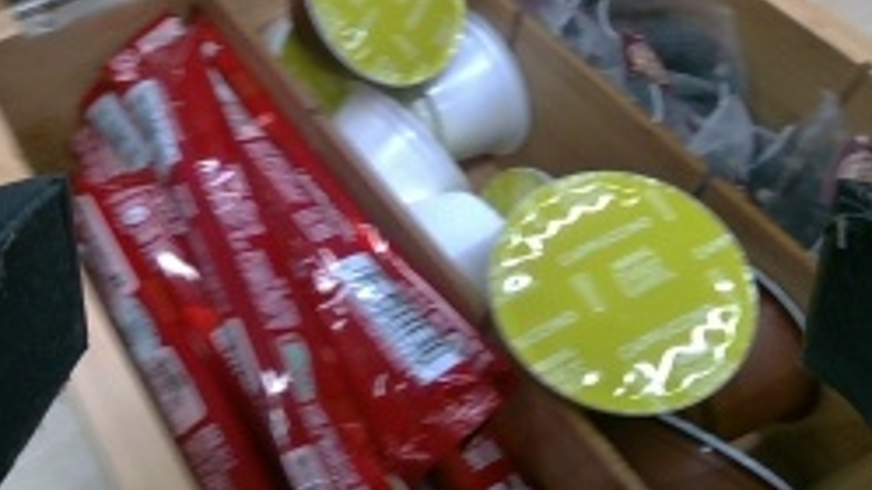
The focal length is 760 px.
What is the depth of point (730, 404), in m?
0.17
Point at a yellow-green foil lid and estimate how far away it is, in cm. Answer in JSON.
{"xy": [618, 271], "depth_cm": 15.6}
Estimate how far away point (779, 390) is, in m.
0.18
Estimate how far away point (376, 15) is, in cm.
20.7
